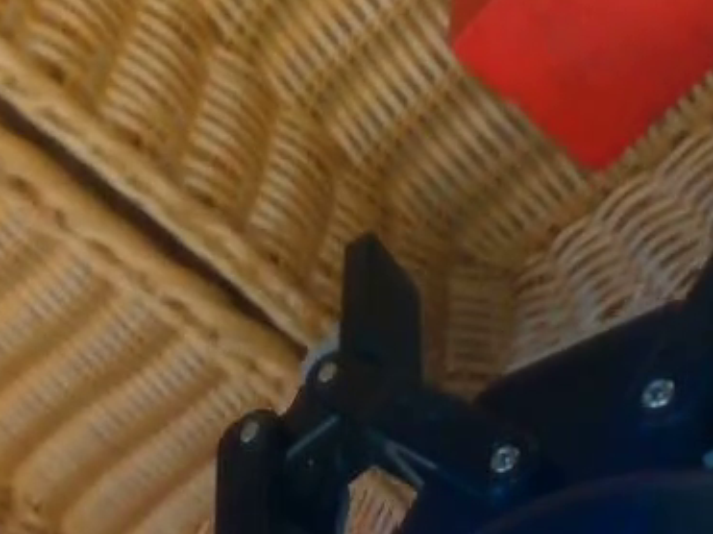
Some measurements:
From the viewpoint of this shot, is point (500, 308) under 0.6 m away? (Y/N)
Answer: Y
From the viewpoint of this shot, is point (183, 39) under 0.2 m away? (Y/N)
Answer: N
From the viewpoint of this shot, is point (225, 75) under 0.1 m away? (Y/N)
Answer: N
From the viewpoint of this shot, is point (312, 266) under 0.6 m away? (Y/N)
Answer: Y
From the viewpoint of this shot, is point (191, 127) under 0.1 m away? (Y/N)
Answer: N
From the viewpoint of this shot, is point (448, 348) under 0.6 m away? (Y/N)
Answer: Y
